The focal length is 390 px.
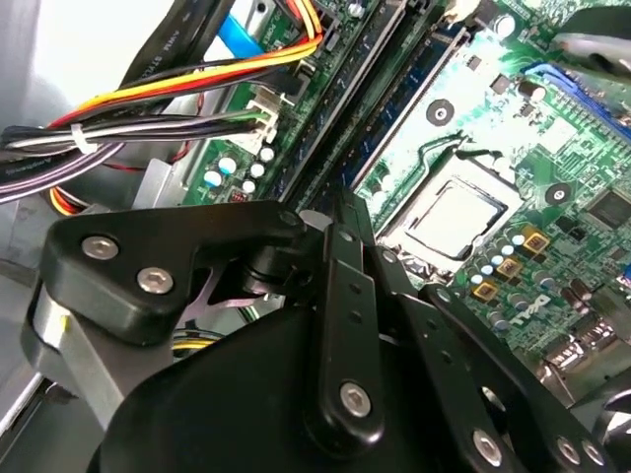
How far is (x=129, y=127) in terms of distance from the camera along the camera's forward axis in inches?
4.60

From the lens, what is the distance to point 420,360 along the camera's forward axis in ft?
0.273

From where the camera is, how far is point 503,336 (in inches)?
9.40

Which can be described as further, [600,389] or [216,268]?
[600,389]

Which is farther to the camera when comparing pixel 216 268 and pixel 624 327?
pixel 624 327

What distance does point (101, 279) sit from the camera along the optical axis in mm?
68

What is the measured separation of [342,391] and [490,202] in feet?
0.493

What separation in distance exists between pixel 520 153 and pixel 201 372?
0.170m

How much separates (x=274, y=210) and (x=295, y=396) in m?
0.061

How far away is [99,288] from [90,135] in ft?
0.223

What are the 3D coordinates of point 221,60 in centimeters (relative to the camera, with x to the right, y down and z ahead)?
(-2.7, -5.0, 11.3)

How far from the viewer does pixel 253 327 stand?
8.0 centimetres

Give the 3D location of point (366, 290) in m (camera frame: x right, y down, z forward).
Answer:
(0.013, 0.014, 0.097)

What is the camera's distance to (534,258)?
207mm

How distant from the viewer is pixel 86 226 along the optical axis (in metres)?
0.077

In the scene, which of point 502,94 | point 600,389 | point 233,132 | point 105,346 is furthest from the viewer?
point 600,389

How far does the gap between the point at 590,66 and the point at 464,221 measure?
0.080m

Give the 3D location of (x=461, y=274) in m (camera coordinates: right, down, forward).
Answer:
(0.080, 0.022, 0.211)

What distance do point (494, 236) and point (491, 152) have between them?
0.145ft

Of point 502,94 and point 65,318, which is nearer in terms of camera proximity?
point 65,318

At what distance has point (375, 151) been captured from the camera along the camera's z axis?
0.154 meters

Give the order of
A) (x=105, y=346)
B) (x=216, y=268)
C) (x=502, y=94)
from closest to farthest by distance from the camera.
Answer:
1. (x=105, y=346)
2. (x=216, y=268)
3. (x=502, y=94)

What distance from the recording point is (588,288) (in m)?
0.218
